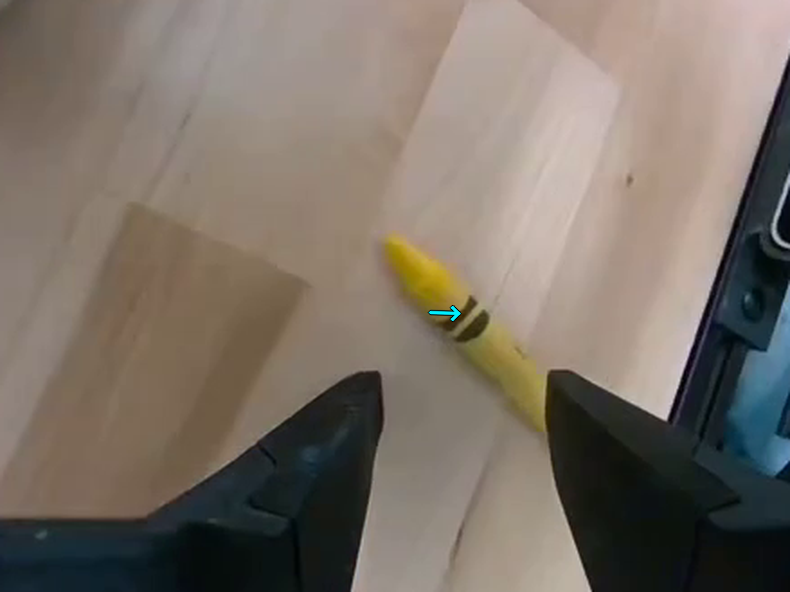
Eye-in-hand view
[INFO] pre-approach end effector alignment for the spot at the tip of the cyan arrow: 1 millimetre left and 14 millimetres up
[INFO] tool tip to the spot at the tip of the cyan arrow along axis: 9 millimetres
